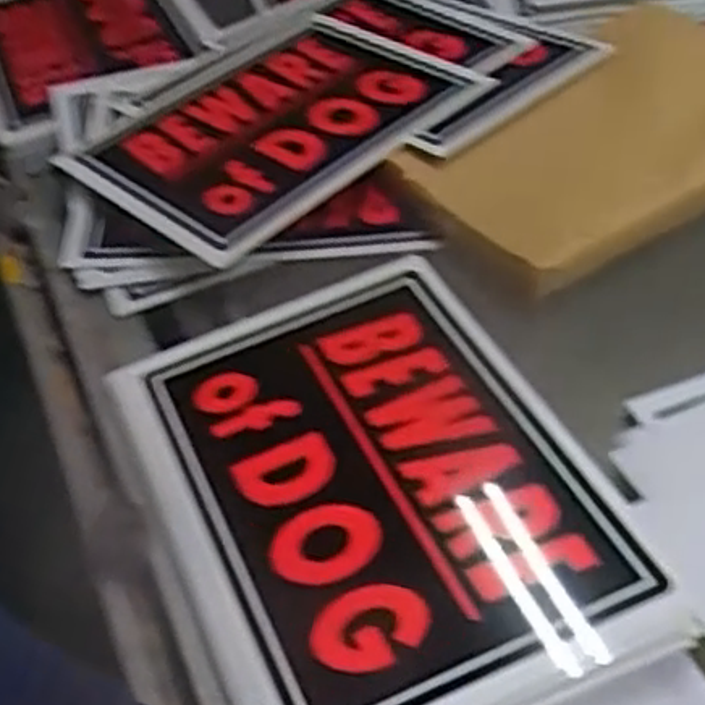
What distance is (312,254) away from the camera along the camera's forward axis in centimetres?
91.9

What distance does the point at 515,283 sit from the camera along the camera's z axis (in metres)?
0.86

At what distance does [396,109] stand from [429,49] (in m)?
0.11

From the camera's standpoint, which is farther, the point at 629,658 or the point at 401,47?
the point at 401,47

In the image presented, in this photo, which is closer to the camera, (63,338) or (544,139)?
(63,338)

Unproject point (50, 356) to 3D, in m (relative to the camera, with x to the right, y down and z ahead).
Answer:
(-0.252, 0.003, 0.859)

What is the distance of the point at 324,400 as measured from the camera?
0.73 m

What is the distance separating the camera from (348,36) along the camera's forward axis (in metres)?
1.10

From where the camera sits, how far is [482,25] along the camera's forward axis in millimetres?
1133

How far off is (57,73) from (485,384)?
646 mm

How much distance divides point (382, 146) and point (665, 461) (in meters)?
0.36

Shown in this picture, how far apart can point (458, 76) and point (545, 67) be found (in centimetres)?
9.8

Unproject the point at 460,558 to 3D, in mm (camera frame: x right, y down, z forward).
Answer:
(65, 126, 642)

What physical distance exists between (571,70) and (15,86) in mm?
607

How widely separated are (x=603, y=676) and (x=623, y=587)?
0.177 ft

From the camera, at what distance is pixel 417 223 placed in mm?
913

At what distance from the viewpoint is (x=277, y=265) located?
3.020 ft

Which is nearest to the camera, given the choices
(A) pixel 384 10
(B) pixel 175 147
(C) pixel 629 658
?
(C) pixel 629 658

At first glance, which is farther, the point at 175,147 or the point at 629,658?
the point at 175,147

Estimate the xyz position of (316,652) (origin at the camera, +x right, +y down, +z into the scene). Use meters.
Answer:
(-0.021, 0.171, 0.594)

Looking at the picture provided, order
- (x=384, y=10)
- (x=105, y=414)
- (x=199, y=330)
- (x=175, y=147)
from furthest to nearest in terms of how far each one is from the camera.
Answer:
(x=384, y=10)
(x=175, y=147)
(x=199, y=330)
(x=105, y=414)

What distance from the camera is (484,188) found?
1.03 meters

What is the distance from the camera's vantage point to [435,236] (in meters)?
0.89
